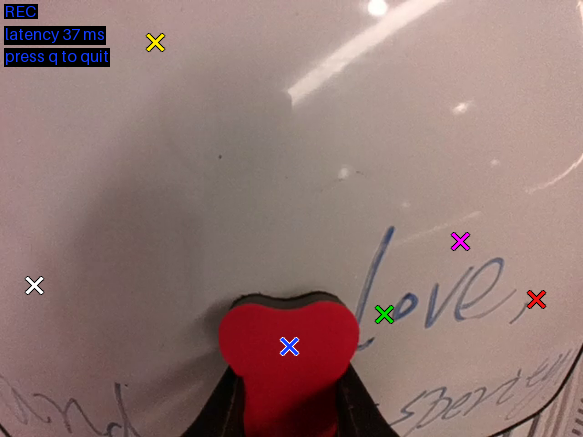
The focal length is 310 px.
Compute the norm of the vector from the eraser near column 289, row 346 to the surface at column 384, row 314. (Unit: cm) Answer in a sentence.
The segment joining the eraser near column 289, row 346 and the surface at column 384, row 314 has a length of 4.1 centimeters.

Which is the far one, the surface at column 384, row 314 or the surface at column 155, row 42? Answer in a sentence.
Of the surface at column 384, row 314 and the surface at column 155, row 42, the one with the larger depth is the surface at column 384, row 314.

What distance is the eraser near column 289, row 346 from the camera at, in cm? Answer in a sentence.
The camera sees the eraser near column 289, row 346 at a depth of 7.8 centimeters.

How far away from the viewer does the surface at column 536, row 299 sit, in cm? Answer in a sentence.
From the lens, the surface at column 536, row 299 is about 11.2 centimeters away.

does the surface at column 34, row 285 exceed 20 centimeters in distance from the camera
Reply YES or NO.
NO

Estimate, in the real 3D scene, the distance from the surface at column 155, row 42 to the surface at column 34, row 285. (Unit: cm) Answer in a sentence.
The estimated distance from the surface at column 34, row 285 to the surface at column 155, row 42 is 9.4 centimeters.

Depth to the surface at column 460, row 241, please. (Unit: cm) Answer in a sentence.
By my estimate, the surface at column 460, row 241 is 9.7 centimeters from the camera.

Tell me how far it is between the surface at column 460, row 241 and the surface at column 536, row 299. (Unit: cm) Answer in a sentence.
The surface at column 536, row 299 lies at a distance from the surface at column 460, row 241 of about 6.7 centimeters.

